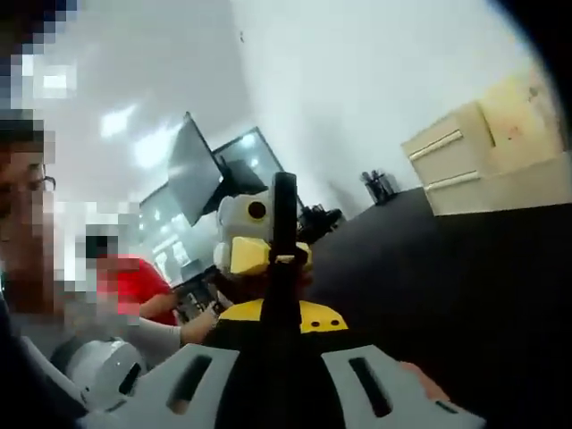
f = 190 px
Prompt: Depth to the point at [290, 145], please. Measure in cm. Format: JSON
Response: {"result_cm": 171.0}

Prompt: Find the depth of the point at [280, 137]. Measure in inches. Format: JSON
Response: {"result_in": 74.3}

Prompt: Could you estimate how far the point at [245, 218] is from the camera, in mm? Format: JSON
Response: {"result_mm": 226}

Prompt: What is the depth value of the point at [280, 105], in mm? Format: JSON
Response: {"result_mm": 1330}

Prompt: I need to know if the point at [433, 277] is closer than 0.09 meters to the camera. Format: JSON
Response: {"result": false}

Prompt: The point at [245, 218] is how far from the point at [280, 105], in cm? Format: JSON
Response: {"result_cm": 140.2}

